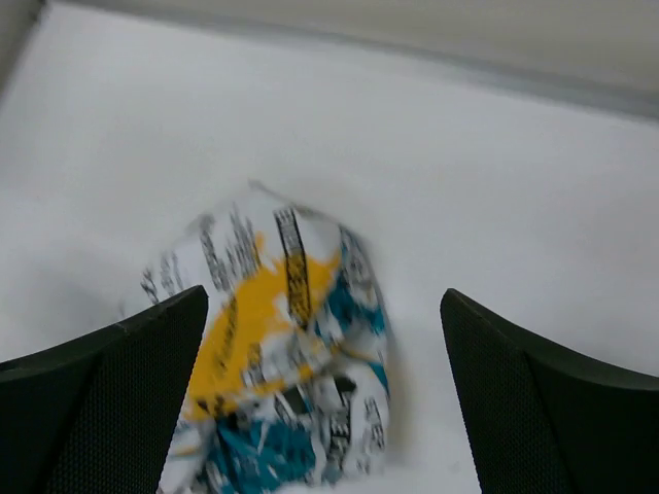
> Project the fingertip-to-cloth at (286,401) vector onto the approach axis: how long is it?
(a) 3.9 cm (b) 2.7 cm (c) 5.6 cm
(a) 3.9 cm
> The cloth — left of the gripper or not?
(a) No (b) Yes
(b) Yes
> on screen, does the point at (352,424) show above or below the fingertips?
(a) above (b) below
(b) below
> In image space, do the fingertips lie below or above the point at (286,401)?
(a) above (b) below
(a) above
